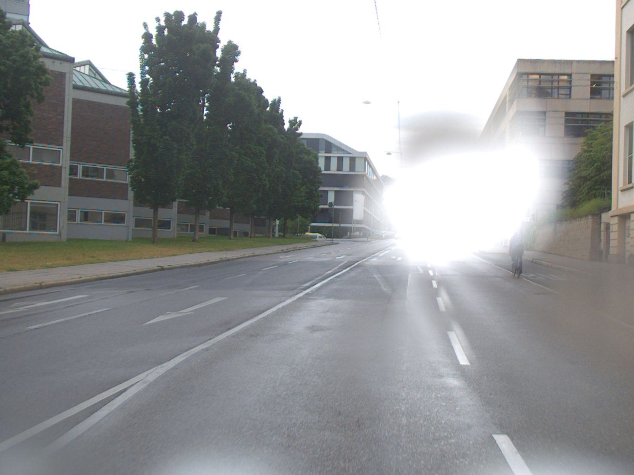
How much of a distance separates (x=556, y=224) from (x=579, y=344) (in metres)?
45.6

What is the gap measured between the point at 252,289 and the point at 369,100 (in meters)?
24.2

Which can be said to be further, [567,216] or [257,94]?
[257,94]

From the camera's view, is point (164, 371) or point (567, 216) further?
point (567, 216)

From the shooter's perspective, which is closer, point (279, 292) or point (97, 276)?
point (279, 292)

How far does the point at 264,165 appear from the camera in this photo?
68274mm

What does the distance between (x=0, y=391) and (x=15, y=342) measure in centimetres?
334

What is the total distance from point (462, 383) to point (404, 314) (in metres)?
6.16

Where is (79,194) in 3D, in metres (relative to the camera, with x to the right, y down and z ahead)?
(-15.59, -2.68, 51.87)

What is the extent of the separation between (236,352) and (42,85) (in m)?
29.7

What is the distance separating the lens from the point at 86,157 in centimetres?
5208

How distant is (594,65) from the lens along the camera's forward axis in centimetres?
7301

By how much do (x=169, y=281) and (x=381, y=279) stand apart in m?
6.28

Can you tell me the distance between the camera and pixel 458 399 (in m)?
7.01

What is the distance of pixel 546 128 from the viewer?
73584mm

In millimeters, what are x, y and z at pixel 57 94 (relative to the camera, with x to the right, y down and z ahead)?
(-14381, -7569, 43673)

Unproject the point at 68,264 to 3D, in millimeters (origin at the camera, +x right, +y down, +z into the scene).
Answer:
(-8515, 867, 27118)

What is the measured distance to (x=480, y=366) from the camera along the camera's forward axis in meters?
8.71

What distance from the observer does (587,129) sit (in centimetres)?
6106

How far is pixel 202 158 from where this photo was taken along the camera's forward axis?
187ft

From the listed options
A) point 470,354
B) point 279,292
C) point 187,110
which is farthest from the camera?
point 187,110

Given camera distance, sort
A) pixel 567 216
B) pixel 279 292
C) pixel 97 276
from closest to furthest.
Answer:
pixel 279 292, pixel 97 276, pixel 567 216

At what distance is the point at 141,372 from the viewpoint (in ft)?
27.4
